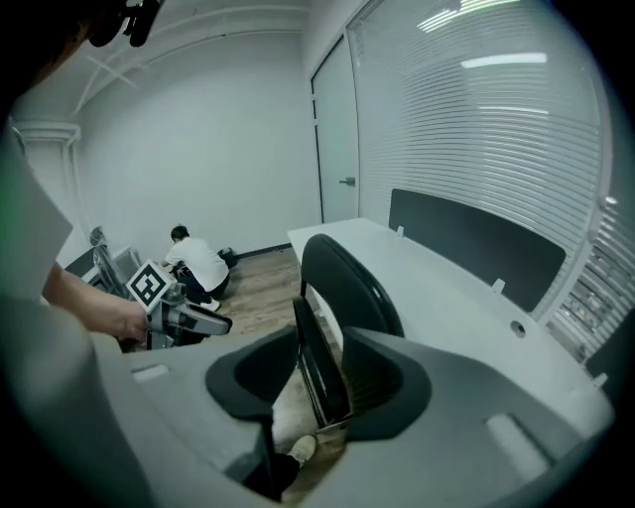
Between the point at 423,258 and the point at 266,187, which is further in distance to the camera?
the point at 266,187

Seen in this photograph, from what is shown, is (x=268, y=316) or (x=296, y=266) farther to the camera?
(x=296, y=266)

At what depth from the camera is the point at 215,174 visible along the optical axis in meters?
1.554

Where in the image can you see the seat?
(316,367)

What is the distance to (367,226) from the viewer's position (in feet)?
3.017

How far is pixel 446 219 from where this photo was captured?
0.492 meters

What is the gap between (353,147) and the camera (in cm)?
99.2

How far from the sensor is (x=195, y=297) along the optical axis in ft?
4.096

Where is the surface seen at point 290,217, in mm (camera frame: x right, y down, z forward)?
(-426, -523, 2139)

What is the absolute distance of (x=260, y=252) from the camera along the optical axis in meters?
2.229

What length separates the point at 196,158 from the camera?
1380 mm

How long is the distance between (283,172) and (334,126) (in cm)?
92.1

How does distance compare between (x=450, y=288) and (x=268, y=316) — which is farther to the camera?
(x=268, y=316)

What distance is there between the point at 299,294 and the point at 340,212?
37.02 inches

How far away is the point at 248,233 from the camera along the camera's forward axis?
204.5 centimetres

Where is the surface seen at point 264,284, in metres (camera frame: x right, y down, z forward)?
(-0.634, 0.357, 1.655)

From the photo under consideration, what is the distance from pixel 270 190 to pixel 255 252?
959mm

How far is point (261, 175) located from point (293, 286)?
146.6cm
